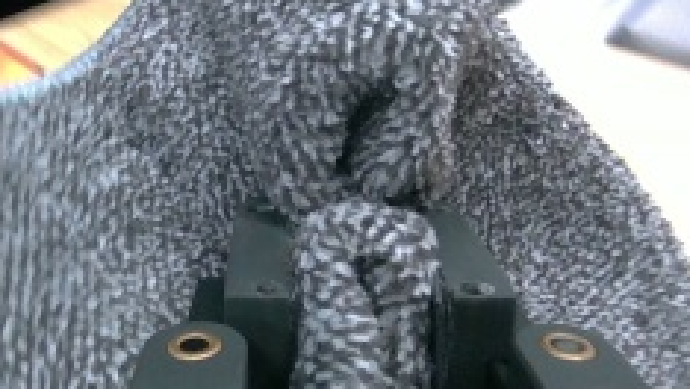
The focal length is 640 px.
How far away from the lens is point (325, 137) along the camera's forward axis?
91mm

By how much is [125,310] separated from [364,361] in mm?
39

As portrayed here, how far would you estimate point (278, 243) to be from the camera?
3.45 inches

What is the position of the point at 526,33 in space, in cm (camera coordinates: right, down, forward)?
(13.8, -12.3, 50.7)

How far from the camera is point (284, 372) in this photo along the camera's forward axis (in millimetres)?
77

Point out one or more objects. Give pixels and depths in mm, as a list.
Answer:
- cloth [361,296]: 83 mm

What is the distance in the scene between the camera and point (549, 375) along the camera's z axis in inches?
2.73

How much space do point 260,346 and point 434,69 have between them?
45mm

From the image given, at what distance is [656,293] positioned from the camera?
11.7 centimetres

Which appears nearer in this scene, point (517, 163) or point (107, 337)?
point (107, 337)

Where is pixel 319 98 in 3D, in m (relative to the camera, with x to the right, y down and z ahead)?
(-0.004, -0.013, 0.090)

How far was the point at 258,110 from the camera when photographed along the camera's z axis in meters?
0.091

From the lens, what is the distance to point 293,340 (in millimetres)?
78

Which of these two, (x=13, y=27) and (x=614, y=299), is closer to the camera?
(x=614, y=299)

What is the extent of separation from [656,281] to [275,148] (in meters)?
0.074

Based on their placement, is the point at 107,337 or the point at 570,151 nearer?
the point at 107,337

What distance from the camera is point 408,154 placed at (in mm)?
94

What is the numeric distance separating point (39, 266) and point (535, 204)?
8.6 cm
